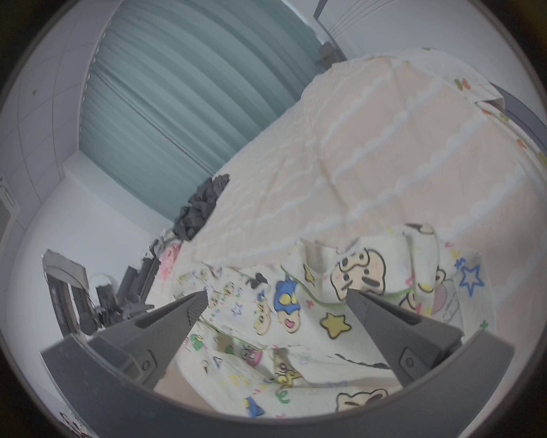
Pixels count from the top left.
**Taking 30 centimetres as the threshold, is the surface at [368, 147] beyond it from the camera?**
No

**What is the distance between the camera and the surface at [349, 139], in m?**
Approx. 0.200 metres

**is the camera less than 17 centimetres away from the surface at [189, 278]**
No

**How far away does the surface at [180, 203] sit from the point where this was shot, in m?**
Approx. 2.150 metres

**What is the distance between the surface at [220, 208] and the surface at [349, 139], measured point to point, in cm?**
Approx. 55.6 centimetres

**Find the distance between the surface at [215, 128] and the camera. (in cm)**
Approx. 131.2 centimetres

